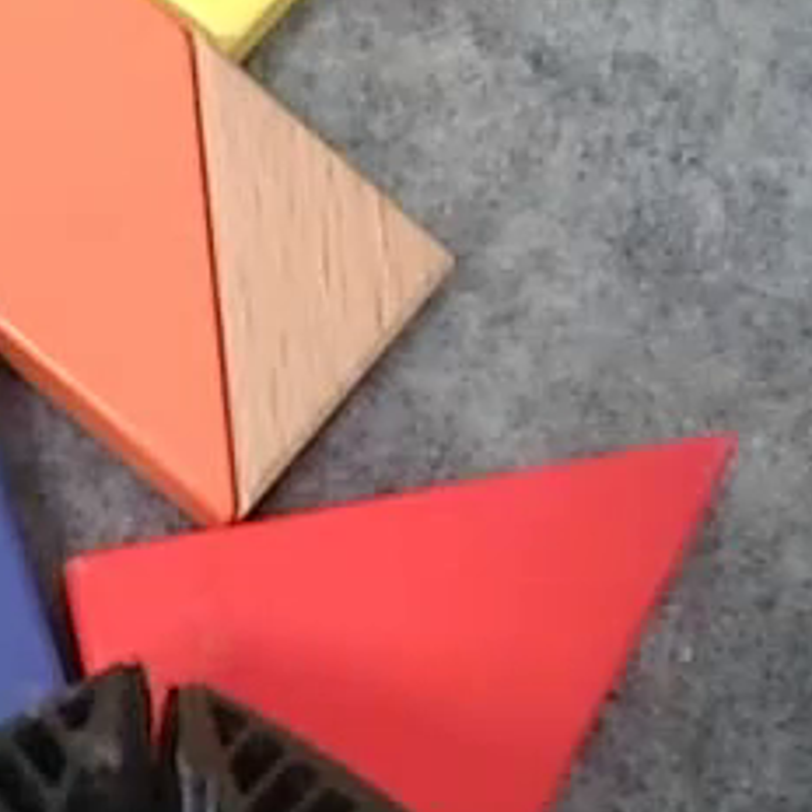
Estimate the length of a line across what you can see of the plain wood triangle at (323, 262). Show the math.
Actual span ~ 2.3 cm
Endpoints: (218, 273), (441, 251)
Span in the image = sqrt((441 - 218)**2 + (273 - 251)**2) = 224 px
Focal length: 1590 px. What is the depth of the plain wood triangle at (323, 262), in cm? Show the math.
Distance = focal length * actual span / span in the image = 1590 * 2.3 / 224 = 16.3 cm
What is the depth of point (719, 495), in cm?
16.4
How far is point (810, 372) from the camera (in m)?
0.169
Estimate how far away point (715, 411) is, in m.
0.166
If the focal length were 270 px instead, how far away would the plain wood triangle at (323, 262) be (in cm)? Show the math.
Distance = focal length * actual span / span in the image = 270 * 2.3 / 224 = 2.8 cm
